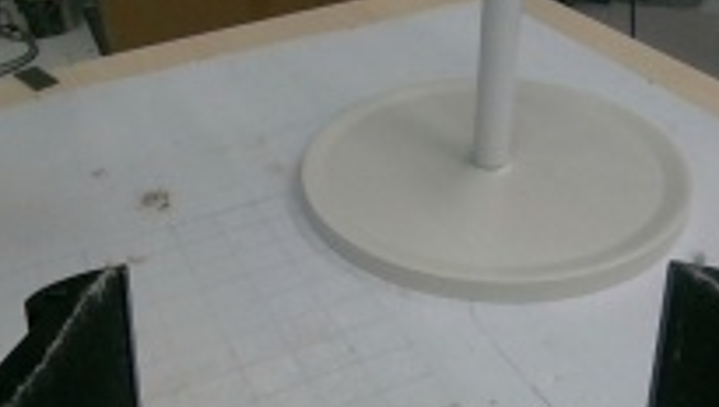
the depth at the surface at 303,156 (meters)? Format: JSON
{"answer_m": 0.448}

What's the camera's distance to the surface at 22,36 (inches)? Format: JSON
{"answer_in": 81.9}

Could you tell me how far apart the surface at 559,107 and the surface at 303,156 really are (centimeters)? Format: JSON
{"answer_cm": 16.0}

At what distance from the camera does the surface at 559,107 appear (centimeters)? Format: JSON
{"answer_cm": 48.0}

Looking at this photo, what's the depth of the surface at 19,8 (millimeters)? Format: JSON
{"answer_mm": 2127}

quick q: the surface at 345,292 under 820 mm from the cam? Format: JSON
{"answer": true}

